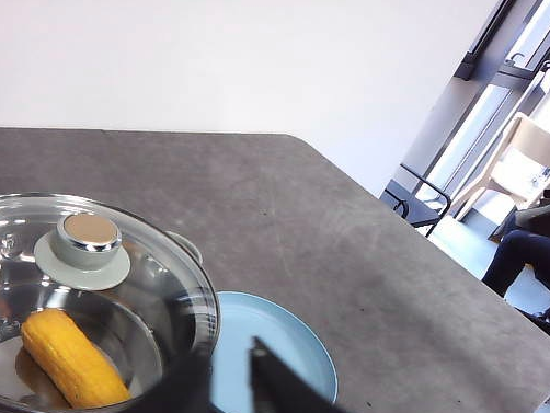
what's the in-plane offset to the corn near [72, 358] from the tool tip's line 0.13 meters to the left, then 0.15 meters down
Along the viewing direction, how far away is the corn near [72, 358]? 0.40 meters
